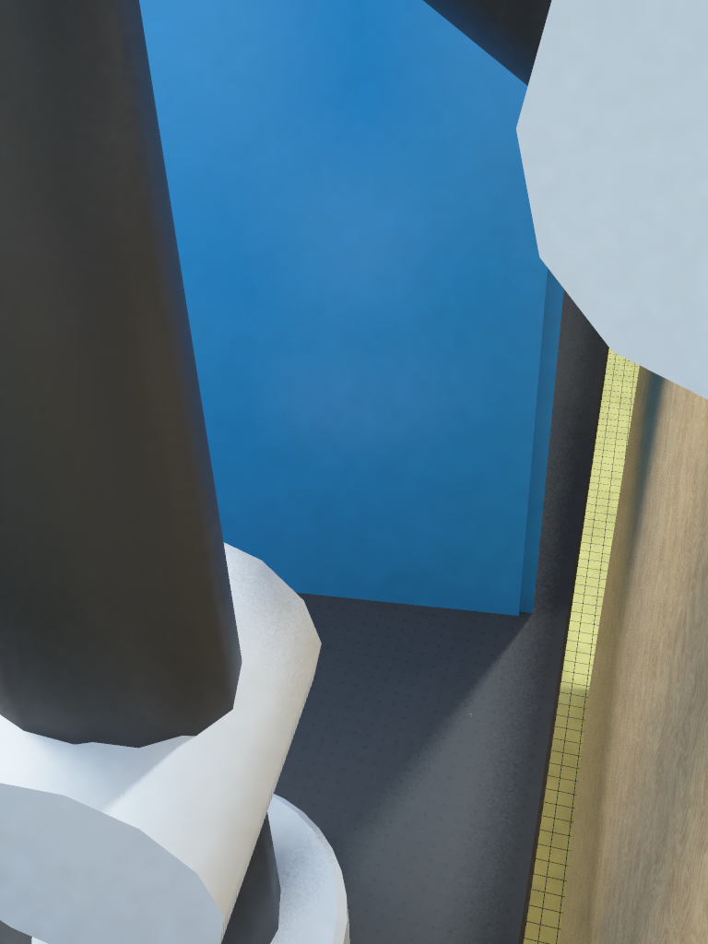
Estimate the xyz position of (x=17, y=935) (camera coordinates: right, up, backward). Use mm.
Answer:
(-159, -219, -469)

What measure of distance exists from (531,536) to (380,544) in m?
0.09

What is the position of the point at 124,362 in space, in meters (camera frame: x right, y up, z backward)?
(-0.053, 0.025, -0.232)

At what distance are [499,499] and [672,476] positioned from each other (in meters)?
0.19

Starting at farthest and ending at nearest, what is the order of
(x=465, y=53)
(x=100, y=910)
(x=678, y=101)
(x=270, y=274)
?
(x=270, y=274), (x=465, y=53), (x=100, y=910), (x=678, y=101)

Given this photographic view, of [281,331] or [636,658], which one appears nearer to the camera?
[636,658]

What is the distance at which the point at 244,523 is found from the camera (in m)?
0.61

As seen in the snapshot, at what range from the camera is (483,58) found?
416mm

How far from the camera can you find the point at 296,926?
0.43 metres

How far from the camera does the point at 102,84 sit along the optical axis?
0.20 metres

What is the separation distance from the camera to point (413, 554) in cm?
59.9

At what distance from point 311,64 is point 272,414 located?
0.19 metres

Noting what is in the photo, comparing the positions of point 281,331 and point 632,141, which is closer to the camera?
point 632,141

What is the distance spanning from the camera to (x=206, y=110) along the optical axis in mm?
452

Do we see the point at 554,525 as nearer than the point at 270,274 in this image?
No

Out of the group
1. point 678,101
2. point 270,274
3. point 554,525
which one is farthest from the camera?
point 554,525

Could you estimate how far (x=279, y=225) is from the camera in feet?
1.58

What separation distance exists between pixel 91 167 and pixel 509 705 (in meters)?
0.43

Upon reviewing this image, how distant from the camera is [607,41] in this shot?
6.09 inches

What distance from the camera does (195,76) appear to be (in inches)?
17.47

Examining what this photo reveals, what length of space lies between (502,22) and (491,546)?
16.89 inches

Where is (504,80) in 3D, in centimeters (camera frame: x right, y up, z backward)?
(6.4, 16.5, -42.0)

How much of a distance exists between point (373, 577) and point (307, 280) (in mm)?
204
